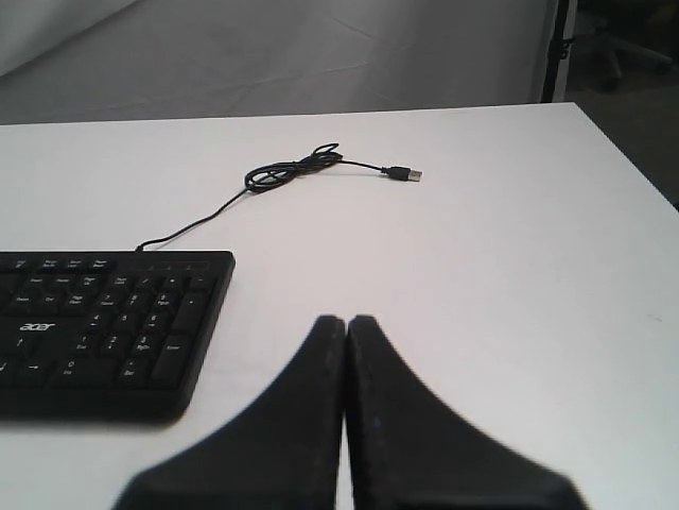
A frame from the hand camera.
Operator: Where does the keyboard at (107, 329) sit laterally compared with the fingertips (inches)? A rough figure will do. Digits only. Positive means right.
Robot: -5
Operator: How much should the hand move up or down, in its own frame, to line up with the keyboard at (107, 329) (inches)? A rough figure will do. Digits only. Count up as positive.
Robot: -4
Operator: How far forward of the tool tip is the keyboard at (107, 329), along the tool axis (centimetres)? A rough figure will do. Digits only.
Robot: 18
